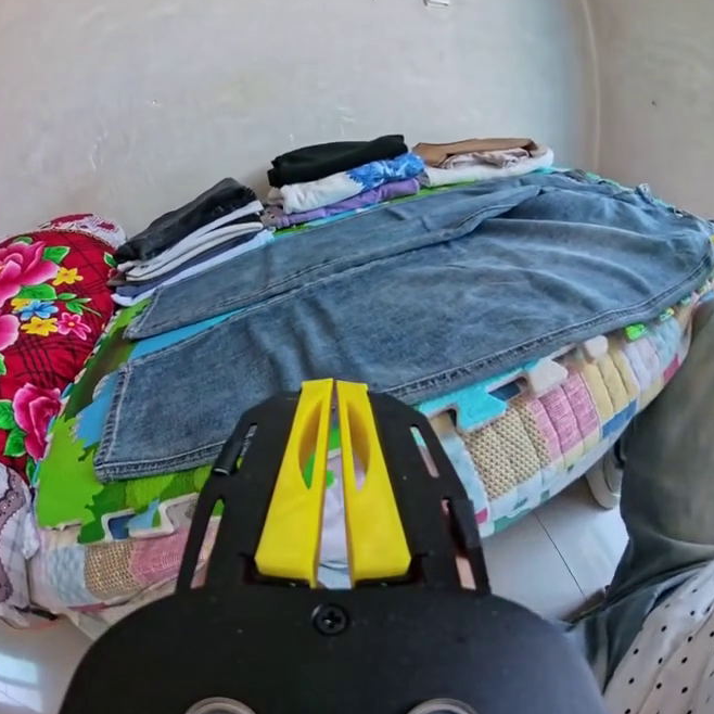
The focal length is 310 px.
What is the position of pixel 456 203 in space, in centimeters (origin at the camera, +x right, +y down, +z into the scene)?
(18.7, -28.7, 52.0)

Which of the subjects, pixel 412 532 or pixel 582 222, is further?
pixel 582 222

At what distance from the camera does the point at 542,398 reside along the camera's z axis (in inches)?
10.00

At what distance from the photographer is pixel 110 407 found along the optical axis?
290 millimetres

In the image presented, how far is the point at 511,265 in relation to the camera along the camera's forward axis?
0.366m

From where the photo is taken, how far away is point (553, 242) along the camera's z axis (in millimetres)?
394

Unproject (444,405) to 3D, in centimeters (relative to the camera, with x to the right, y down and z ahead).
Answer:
(7.3, 4.0, 24.8)

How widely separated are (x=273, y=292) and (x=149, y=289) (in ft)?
1.235

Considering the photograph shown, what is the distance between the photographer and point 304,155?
0.739 metres

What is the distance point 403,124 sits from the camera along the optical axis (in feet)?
2.965

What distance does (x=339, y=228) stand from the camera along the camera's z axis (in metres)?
0.599

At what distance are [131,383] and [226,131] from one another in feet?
2.781

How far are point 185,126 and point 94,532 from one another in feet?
3.380

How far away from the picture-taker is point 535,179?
617 mm

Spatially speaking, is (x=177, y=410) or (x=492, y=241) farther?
(x=492, y=241)

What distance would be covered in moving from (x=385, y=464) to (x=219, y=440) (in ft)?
0.724

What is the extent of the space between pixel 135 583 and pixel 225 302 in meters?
0.388

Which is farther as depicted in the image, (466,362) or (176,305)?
(176,305)

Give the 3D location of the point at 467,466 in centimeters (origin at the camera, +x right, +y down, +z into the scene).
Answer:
(9.0, 8.7, 23.0)

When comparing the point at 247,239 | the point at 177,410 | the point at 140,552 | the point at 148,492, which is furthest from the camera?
the point at 247,239

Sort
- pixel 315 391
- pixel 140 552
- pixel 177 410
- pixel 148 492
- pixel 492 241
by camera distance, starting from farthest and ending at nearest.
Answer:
pixel 492 241 → pixel 177 410 → pixel 148 492 → pixel 140 552 → pixel 315 391

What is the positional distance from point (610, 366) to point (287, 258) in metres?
0.504

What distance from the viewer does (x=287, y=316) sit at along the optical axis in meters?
0.375
